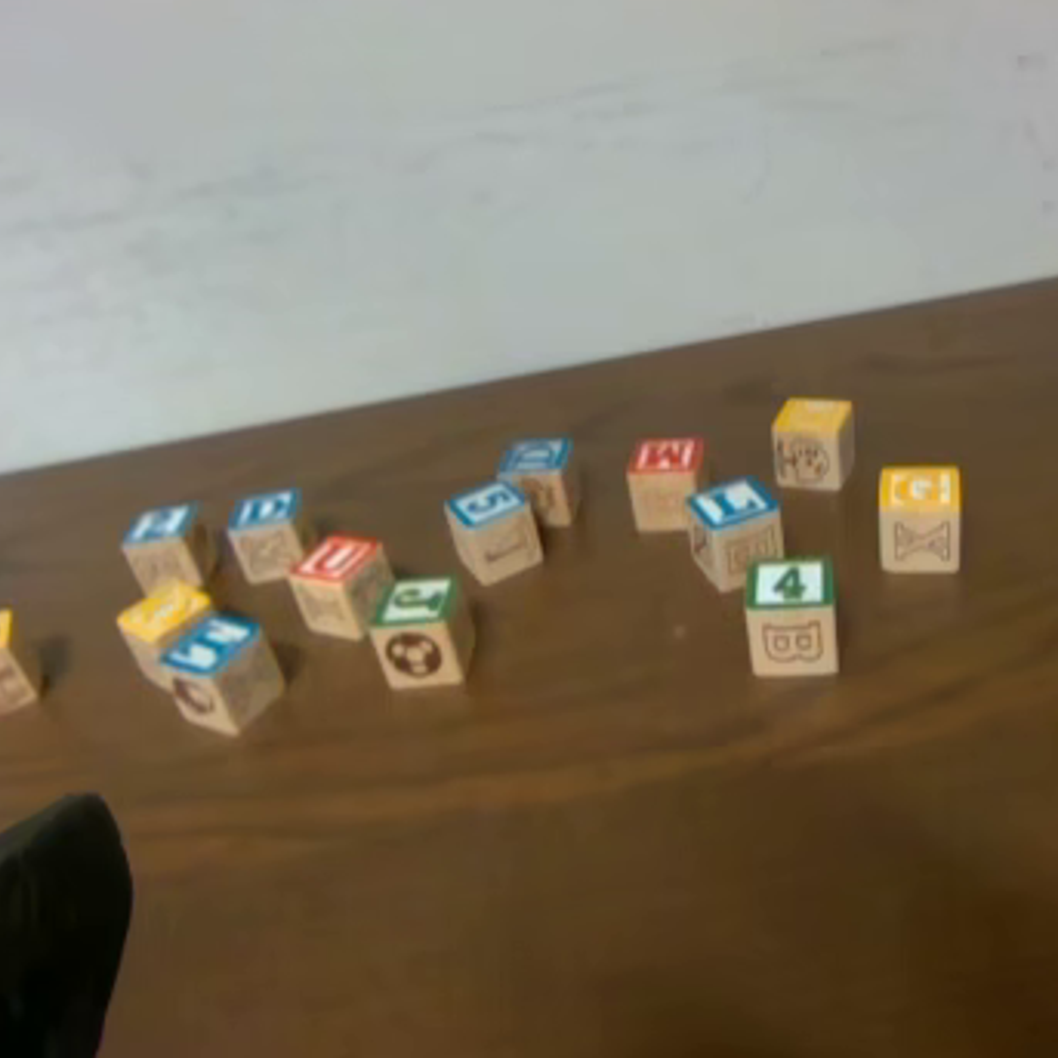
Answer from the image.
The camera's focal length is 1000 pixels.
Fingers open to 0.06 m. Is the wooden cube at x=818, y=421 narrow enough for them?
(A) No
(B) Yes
B
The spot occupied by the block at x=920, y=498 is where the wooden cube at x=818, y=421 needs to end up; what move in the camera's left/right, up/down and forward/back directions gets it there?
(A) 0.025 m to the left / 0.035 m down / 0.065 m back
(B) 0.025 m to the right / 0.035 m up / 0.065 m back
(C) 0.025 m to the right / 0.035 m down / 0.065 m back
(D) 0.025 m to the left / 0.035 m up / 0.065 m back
C
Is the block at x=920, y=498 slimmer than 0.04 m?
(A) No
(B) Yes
B
